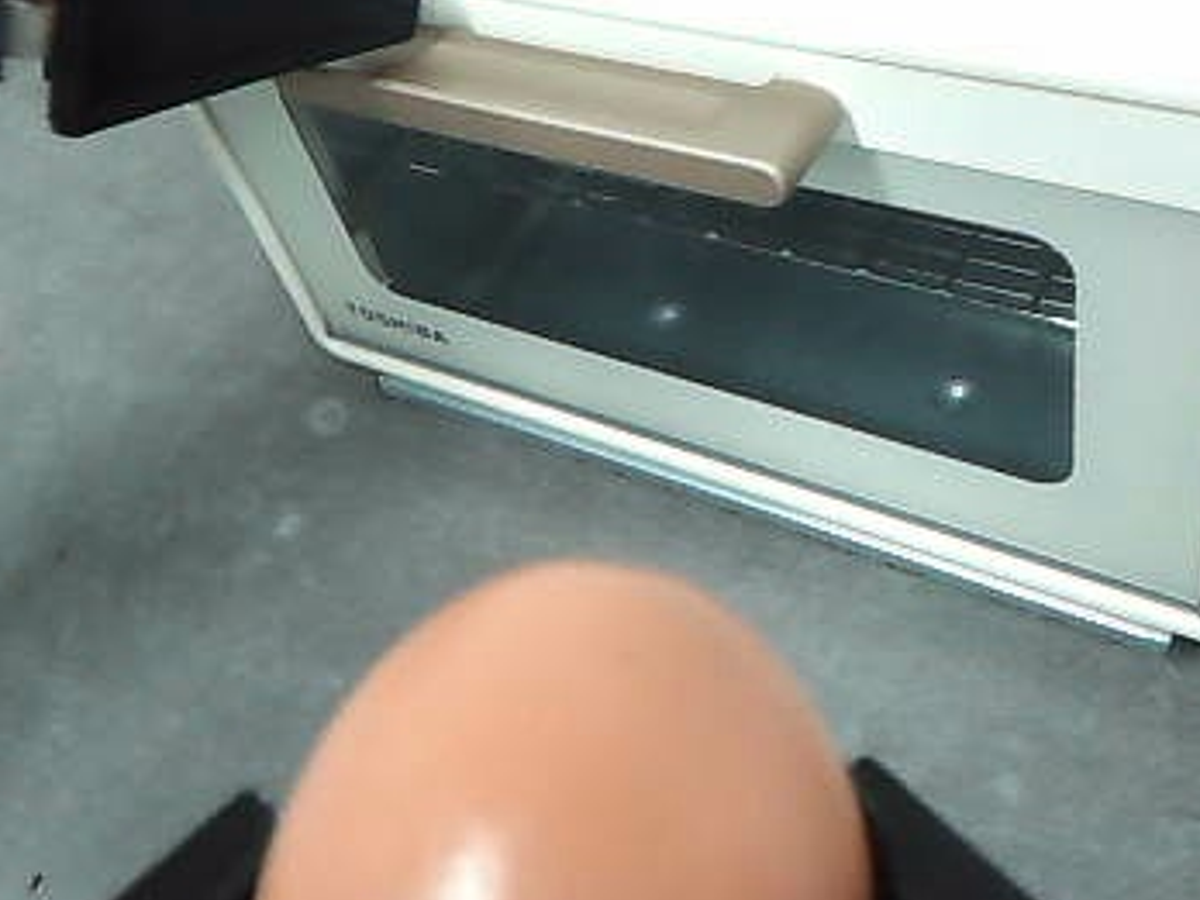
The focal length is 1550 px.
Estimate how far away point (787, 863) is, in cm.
9.0
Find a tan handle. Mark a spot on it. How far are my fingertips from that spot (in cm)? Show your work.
Where the fingertips would meet: pixel (560, 827), depth ≈ 12.3 cm
Tan handle: pixel (694, 132), depth ≈ 31.3 cm
Ahead = object depth - fingertip depth = 31.3 - 12.3 = 19.0 cm
Right of the fingertips ≈ 2.9 cm
Down from the fingertips ≈ -9.4 cm
Straight-line distance = sqrt(ahead^2 + right^2 + down^2) = sqrt(19.0^2 + 2.9^2 + (-9.4)^2) = 21.4 cm
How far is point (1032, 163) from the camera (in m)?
0.301
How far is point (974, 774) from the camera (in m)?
0.417
